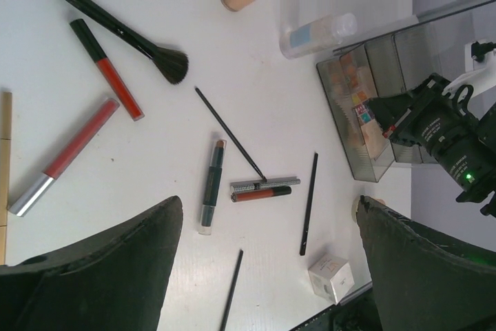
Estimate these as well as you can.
Camera's view: is rightward or leftward the way to push the brush at (170, 58) so it ends up touching the thin gold pencil at (5, 100)?
Answer: leftward
Which edge of the image, left or right, should be trimmed inward to remove the brush at (170, 58) while keeping the thin gold pencil at (5, 100)?
Answer: right
